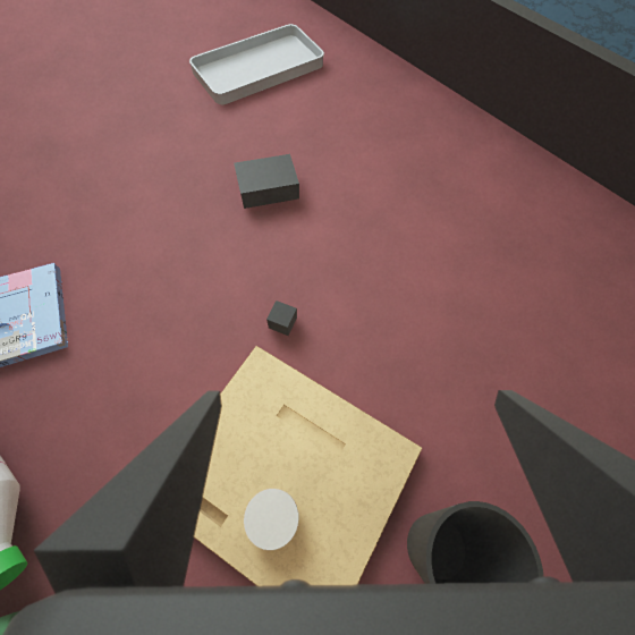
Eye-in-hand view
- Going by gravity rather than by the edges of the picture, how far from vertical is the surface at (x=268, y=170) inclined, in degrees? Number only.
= 90
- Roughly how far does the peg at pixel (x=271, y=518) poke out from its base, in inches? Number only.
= 0.8
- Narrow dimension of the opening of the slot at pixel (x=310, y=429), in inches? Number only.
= 0.5
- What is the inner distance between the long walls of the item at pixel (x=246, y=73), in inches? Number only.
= 3.3
